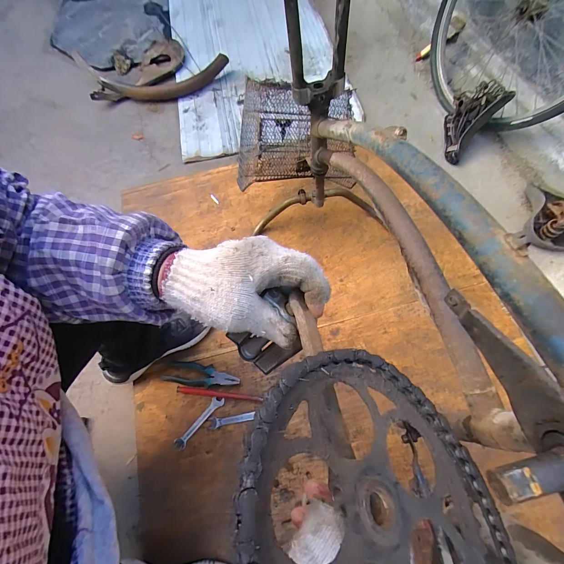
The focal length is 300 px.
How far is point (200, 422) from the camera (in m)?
0.711
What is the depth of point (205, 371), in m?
0.743
